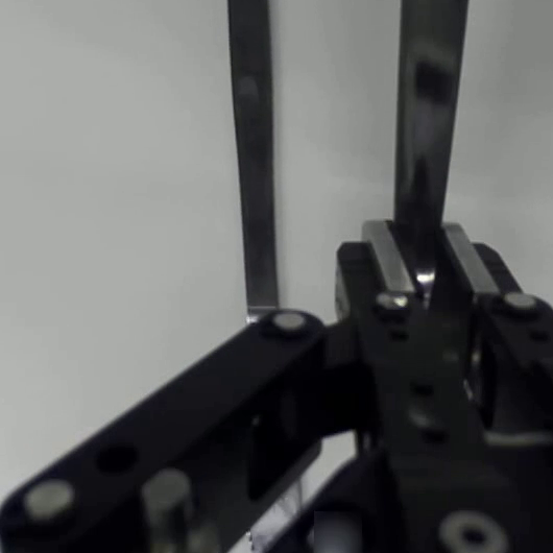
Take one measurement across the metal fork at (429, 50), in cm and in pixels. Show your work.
True span ≈ 1.4 cm
Endpoints: (399, 49), (463, 52)
Span in pixels = √((463 − 399)² + (52 − 49)²) = 64 px
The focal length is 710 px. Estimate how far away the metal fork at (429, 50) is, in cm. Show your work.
Distance from the camera = focal length × true span ÷ span in pixels = 710 × 1.4 ÷ 64 = 15.5 cm
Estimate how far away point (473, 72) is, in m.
0.191
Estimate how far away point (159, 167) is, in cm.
20.7
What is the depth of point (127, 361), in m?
0.213
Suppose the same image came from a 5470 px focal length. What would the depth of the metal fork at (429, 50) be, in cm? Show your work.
Distance from the camera = focal length × true span ÷ span in pixels = 5470 × 1.4 ÷ 64 = 119.7 cm
